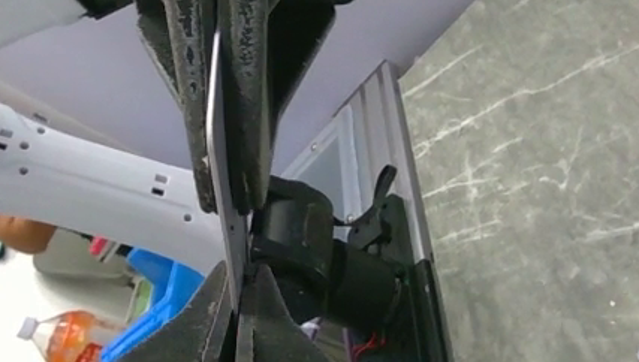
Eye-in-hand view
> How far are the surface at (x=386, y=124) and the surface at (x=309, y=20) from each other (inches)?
20.1 inches
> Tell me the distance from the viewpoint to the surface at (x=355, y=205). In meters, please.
0.650 meters
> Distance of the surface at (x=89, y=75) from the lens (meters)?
0.714 meters
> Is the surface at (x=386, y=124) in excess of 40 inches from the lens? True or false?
false
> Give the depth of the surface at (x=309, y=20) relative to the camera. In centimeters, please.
16.3 centimeters
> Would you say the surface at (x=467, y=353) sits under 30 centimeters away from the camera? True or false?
false
